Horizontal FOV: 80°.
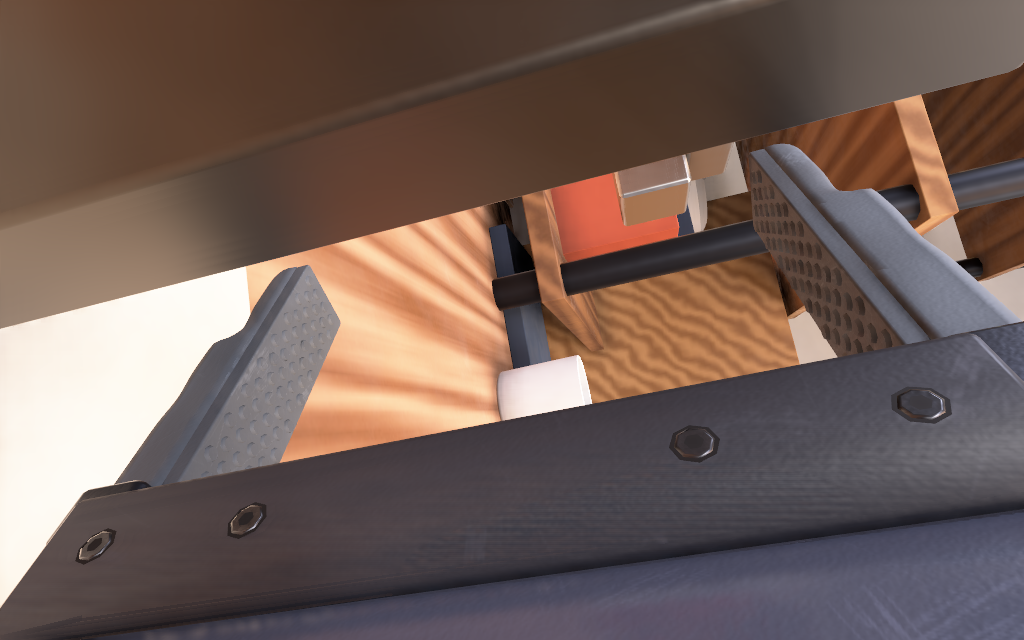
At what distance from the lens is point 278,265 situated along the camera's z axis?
0.30m

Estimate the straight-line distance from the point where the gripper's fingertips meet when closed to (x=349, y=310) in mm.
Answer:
237

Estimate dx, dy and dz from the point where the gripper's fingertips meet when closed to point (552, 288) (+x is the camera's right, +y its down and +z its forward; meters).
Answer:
(0.047, -0.020, 0.597)

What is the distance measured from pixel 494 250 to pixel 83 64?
0.74m

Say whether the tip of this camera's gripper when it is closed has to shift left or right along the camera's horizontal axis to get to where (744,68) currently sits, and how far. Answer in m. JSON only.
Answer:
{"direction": "right", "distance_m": 0.028}

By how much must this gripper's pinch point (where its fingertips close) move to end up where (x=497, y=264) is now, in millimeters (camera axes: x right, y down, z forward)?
(-23, -56, 670)

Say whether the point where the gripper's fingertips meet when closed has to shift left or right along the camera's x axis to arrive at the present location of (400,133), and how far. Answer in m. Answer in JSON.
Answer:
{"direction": "left", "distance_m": 0.018}

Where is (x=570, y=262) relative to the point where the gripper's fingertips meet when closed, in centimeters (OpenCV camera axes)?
(7.1, -5.4, 61.6)

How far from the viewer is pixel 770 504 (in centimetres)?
5.3

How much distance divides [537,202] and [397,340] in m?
0.39

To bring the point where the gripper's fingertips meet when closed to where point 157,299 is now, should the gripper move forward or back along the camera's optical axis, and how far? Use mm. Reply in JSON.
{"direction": "forward", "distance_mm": 49}

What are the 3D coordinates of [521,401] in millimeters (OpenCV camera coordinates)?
(10, 89, 665)

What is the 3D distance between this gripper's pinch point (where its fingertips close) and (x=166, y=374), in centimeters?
13.1

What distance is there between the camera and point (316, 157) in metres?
0.08

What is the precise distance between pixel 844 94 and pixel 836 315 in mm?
35

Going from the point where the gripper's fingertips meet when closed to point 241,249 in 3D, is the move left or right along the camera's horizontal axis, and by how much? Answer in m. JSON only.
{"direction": "left", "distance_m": 0.053}

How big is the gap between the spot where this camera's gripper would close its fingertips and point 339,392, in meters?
0.21

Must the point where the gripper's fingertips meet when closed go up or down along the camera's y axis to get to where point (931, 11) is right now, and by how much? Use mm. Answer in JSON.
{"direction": "up", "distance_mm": 19}

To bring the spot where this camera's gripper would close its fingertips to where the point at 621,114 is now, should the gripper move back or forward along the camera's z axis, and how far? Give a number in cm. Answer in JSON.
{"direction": "back", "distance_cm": 6.8}

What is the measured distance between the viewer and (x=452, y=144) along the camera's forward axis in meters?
0.09
